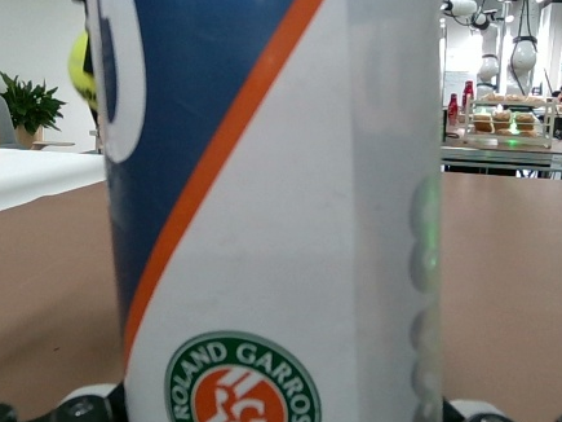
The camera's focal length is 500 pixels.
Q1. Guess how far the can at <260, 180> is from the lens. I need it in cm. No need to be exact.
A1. 8 cm.

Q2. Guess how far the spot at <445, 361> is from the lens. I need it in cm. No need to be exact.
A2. 34 cm.

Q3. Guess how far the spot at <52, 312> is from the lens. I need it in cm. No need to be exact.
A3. 41 cm.

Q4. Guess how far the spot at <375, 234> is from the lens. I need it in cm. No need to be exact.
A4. 9 cm.

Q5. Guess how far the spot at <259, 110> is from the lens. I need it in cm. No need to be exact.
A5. 8 cm.

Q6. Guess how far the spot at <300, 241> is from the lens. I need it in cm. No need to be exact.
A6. 8 cm.

